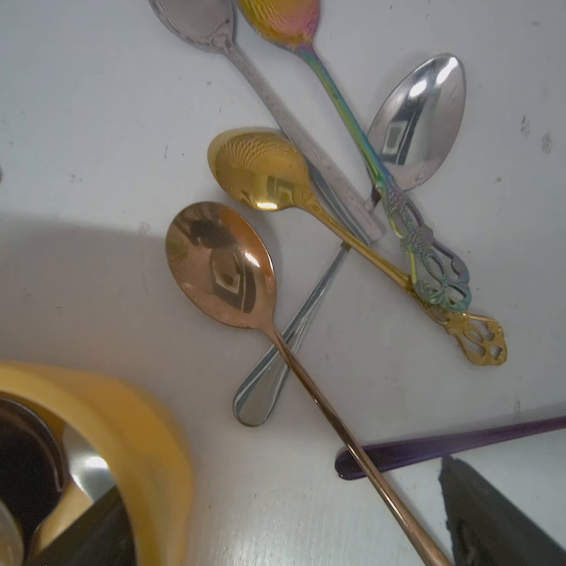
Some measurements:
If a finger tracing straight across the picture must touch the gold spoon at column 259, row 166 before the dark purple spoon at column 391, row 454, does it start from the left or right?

Left

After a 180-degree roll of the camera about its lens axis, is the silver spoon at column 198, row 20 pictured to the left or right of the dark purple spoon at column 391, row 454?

Right

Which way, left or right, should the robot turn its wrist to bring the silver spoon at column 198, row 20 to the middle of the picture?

Left

